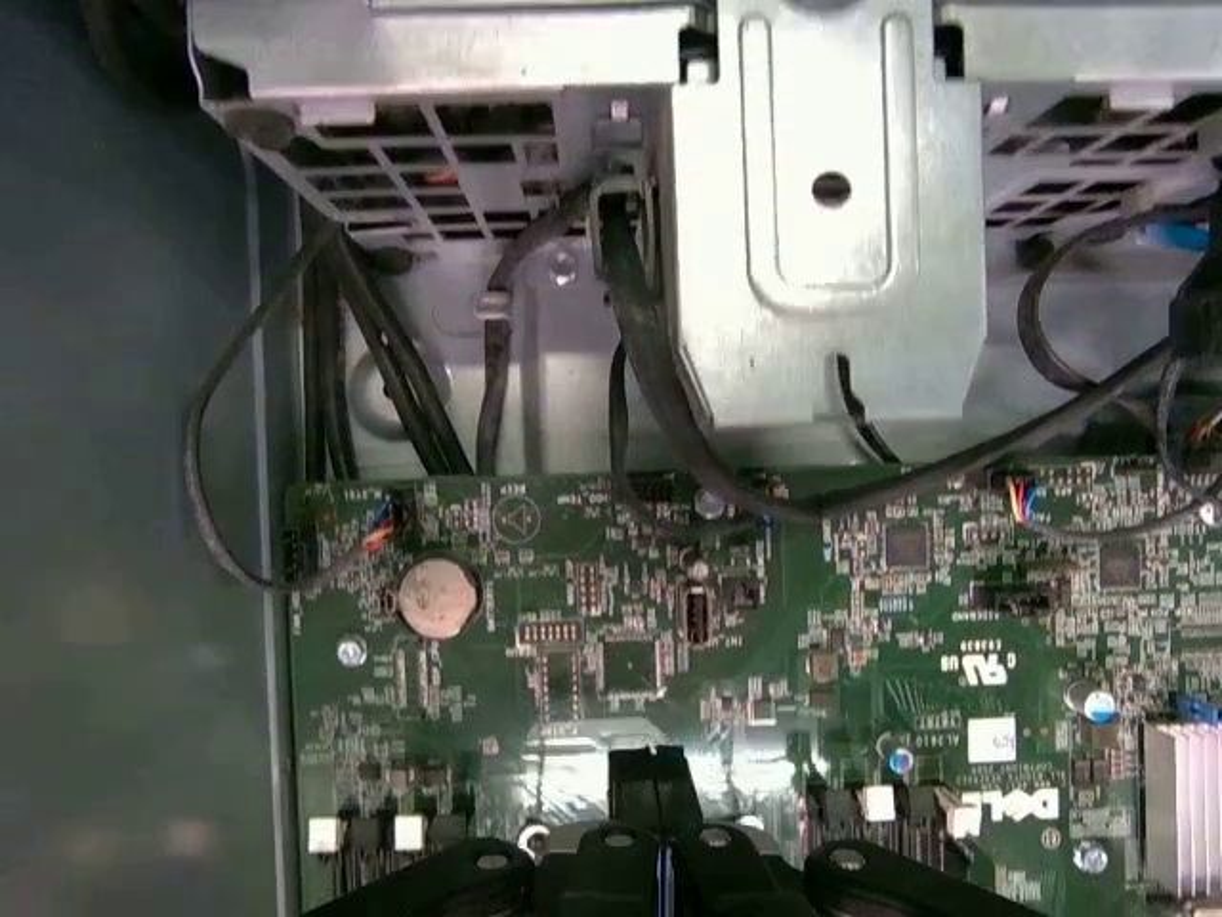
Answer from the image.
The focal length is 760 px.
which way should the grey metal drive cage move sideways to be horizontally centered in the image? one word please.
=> left
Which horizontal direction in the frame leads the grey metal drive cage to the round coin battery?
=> left
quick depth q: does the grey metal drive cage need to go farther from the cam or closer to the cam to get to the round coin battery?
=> farther
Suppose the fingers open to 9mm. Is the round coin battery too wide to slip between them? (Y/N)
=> Y
